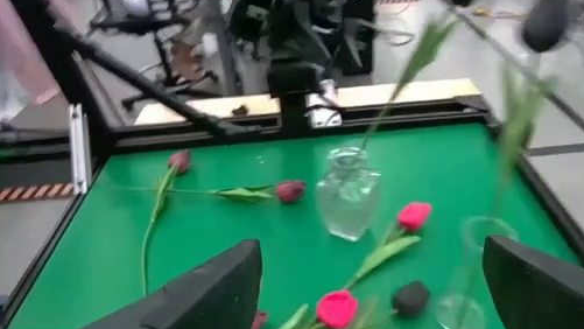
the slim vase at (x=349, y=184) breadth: 81 millimetres.
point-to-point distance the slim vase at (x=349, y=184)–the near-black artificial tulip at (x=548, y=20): 263 millimetres.
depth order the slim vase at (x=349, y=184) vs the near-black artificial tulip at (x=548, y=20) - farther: The slim vase.
